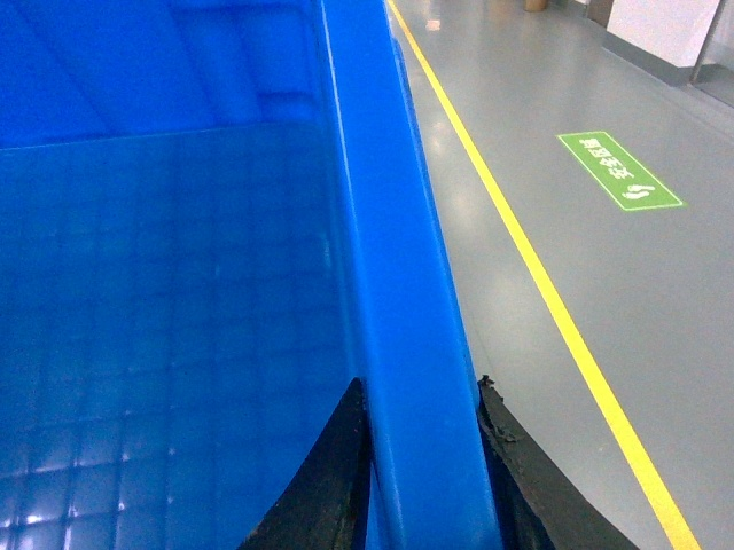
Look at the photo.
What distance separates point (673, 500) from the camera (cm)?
Somewhere near 103.8 centimeters.

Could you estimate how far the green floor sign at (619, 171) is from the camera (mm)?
It's roughly 2129 millimeters from the lens.

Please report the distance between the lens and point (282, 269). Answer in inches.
The depth is 9.6 inches.

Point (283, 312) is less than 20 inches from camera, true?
Yes.

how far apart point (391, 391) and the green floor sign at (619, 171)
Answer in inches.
Around 94.8 inches.

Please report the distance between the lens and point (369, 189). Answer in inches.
I'd estimate 3.3 inches.

